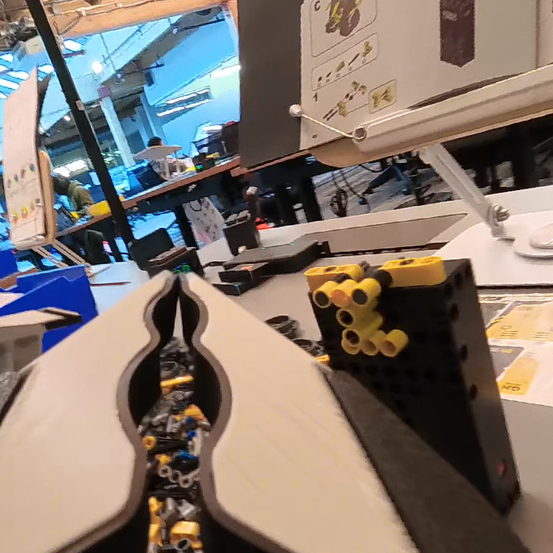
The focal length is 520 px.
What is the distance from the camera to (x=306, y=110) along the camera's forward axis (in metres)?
0.484

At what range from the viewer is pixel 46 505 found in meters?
0.064

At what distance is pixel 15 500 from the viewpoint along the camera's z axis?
0.064m

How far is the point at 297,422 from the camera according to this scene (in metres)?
0.086

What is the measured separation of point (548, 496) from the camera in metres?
0.222

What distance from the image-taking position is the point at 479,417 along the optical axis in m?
0.202

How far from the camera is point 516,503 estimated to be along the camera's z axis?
222 mm

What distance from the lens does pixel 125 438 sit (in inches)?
3.02

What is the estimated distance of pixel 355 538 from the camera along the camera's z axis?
6.7 centimetres
